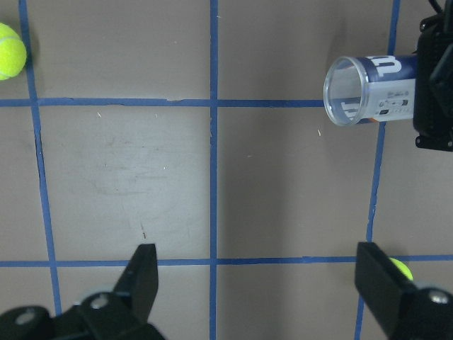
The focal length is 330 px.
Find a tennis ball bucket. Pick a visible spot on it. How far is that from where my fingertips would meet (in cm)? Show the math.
Where the fingertips would meet: at (255, 249), depth ≈ 15.9 cm
Tennis ball bucket: at (367, 88), depth ≈ 33.9 cm
Forward = object depth − fingertip depth = 33.9 − 15.9 = 18.0 cm
Right of the fingertips ≈ 12.7 cm
Down from the fingertips ≈ -12.1 cm
Total distance = √(forward² + right² + down²) = √(18.0² + 12.7² + (-12.1)²) = 25.1 cm
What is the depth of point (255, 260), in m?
0.51
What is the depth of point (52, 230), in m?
0.48
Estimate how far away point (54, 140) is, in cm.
45.5
